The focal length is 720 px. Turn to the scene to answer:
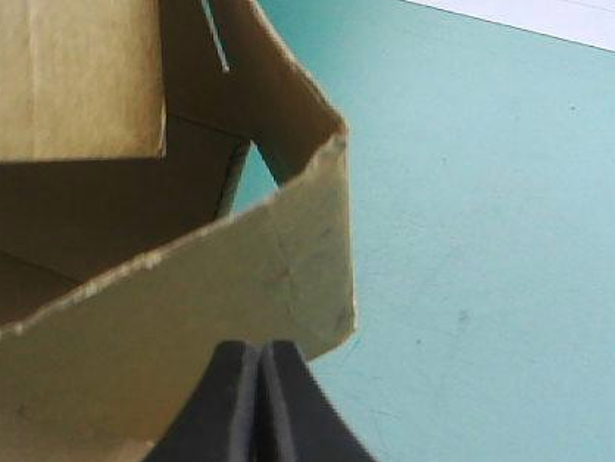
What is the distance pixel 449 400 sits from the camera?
42.7 cm

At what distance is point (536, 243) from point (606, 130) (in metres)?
0.158

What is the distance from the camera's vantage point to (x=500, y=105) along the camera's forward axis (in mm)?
622

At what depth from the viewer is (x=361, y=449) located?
0.088m

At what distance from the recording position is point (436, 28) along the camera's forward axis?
0.692 m

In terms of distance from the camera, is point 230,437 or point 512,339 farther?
point 512,339

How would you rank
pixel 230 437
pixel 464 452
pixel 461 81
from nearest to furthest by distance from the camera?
pixel 230 437 < pixel 464 452 < pixel 461 81

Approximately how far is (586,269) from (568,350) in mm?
72

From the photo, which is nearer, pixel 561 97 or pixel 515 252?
pixel 515 252

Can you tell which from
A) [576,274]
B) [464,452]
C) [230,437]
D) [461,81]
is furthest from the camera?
[461,81]

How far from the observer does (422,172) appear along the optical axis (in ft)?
1.821

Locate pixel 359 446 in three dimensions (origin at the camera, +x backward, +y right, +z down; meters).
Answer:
(-0.089, 0.006, 0.026)

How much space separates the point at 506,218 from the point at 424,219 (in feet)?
0.197

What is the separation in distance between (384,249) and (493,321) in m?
0.082

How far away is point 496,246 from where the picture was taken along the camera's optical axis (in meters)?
0.513

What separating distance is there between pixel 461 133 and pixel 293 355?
0.504m

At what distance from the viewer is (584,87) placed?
653 mm

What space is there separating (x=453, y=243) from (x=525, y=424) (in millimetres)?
132

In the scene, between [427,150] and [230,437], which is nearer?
[230,437]

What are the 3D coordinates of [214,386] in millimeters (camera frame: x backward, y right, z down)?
(-101, -13, 22)

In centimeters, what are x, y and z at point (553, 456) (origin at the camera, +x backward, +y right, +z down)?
(-41.4, 13.2, 12.2)

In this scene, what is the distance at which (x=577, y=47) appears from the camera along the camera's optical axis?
696 millimetres

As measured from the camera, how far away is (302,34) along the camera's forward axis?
661mm
